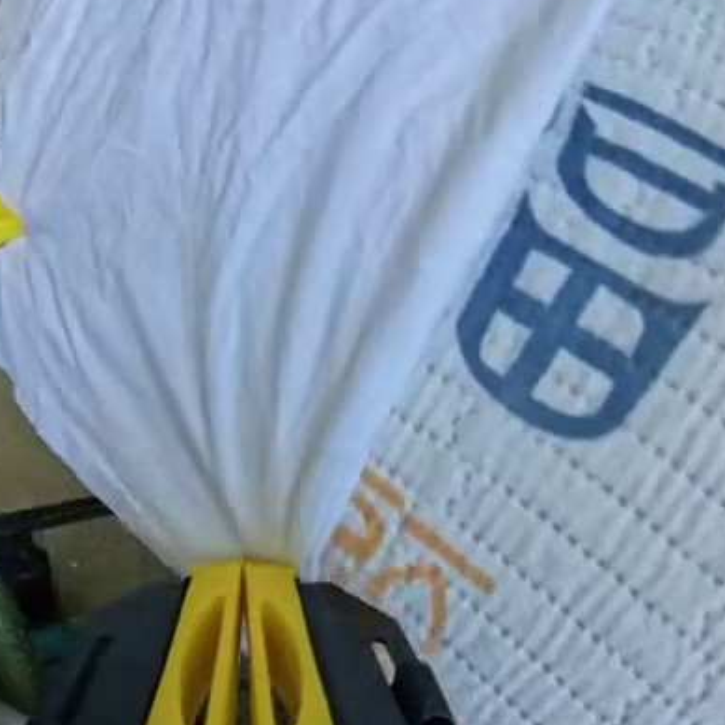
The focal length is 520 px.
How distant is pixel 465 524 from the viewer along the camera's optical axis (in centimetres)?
11.5

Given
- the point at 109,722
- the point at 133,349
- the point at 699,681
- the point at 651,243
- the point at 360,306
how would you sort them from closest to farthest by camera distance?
the point at 109,722 < the point at 699,681 < the point at 651,243 < the point at 360,306 < the point at 133,349

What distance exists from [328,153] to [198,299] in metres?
0.057

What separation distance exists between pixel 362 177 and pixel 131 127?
0.356ft

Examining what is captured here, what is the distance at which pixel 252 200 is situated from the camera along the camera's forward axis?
15.5cm

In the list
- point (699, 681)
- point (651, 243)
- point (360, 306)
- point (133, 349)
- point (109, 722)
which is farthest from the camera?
point (133, 349)

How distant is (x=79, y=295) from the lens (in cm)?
19.3

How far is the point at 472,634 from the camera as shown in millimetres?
109

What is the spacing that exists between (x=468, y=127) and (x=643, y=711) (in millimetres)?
135

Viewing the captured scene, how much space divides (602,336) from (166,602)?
0.341ft

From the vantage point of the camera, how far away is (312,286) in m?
0.141

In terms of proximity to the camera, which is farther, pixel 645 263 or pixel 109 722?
pixel 645 263

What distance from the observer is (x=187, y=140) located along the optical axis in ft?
0.569

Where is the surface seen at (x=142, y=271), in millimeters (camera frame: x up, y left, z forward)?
(35, 73, 177)

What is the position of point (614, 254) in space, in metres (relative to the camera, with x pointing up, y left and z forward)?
(0.026, -0.053, 0.111)

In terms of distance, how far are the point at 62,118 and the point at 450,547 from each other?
24.6cm

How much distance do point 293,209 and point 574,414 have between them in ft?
0.293

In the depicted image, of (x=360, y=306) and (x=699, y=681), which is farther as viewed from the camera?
(x=360, y=306)

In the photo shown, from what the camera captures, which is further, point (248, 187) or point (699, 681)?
point (248, 187)

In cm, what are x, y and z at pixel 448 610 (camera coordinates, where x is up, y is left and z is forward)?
(-5.5, -2.2, 11.3)

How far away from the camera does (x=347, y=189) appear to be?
0.141 metres

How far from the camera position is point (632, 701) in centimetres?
9.1

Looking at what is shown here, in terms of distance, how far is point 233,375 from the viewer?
14.8 centimetres
